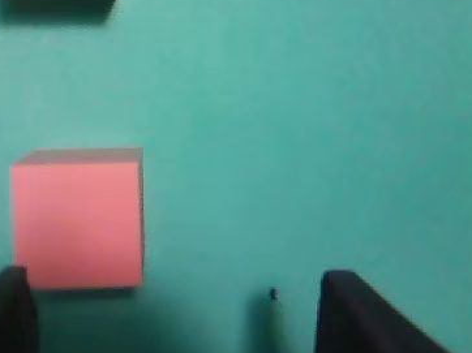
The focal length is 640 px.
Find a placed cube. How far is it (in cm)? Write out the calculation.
Pixel: (78, 220)
Opposite edges: (13, 220), (142, 218)
Apparent span = √((142 − 13)² + (220 − 218)²) = 129 px
True span ≈ 3.0 cm
Distance = focal length × true span ÷ apparent span = 640 × 3.0 ÷ 129 = 14.9 cm
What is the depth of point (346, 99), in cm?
18.3
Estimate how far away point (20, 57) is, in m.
0.18
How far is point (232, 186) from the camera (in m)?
0.18
